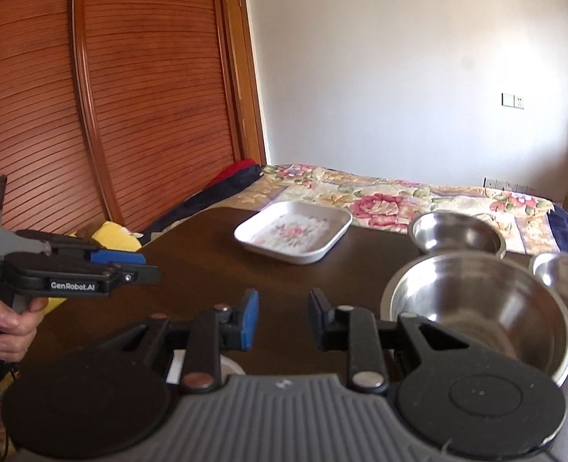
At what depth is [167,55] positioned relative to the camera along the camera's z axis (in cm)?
86.2

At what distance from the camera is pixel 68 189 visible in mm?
684

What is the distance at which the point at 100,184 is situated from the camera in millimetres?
766

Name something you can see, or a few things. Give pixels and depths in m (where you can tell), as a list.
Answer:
- stacked floral plates [226,365]
- white floral plate [295,232]: 0.398 m

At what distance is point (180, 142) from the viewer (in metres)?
1.016

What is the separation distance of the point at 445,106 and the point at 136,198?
182.0 centimetres

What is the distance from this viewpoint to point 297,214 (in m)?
0.446

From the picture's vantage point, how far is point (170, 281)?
323 millimetres

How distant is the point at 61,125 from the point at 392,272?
923 millimetres

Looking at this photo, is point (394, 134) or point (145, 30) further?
point (394, 134)

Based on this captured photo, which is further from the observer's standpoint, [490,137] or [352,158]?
[352,158]

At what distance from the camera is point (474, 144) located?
151.7 cm

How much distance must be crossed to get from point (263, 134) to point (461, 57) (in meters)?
1.624

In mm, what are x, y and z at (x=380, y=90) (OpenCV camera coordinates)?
(648, -950, 1681)

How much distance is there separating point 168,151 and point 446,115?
5.444 feet

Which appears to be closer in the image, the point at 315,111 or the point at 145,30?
the point at 145,30

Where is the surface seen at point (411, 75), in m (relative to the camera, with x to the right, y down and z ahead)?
(0.831, -1.016, 1.527)

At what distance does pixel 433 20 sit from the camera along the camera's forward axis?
125.3 cm
